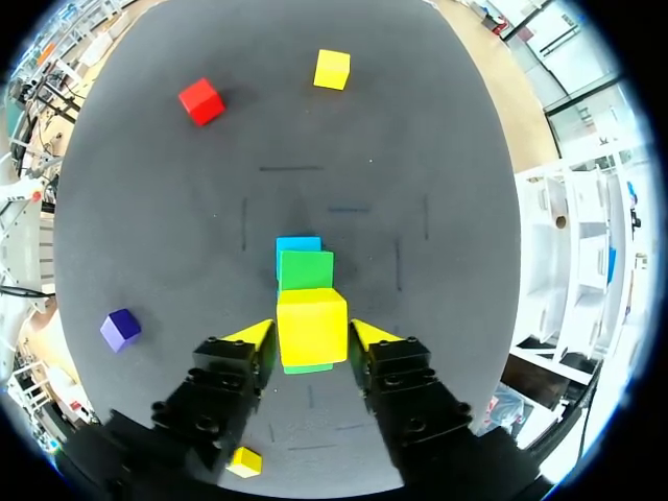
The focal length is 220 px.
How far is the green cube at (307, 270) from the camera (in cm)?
11.8
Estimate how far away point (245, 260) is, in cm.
16.8
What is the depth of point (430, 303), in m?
0.183
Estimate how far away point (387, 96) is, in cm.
18.5
